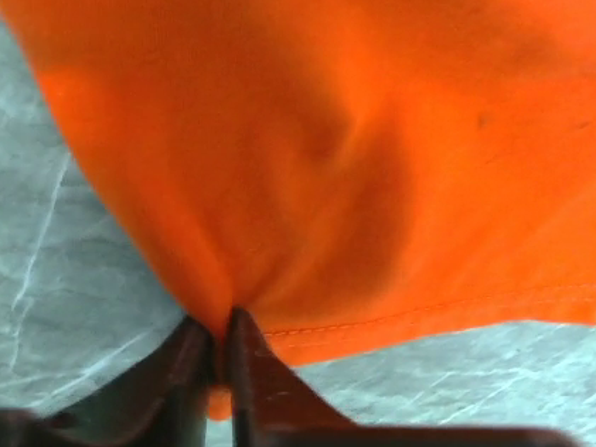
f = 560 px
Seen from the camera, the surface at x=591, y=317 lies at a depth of 19 cm.
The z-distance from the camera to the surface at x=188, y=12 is 10 cm.
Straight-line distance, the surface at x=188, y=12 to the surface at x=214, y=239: 5 cm.
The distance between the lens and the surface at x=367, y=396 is 20 cm.
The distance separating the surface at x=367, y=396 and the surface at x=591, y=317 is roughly 8 cm.
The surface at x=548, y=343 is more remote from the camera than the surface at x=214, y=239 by 8 cm.
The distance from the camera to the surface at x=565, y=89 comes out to 13 cm.
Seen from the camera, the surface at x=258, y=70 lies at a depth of 11 cm.
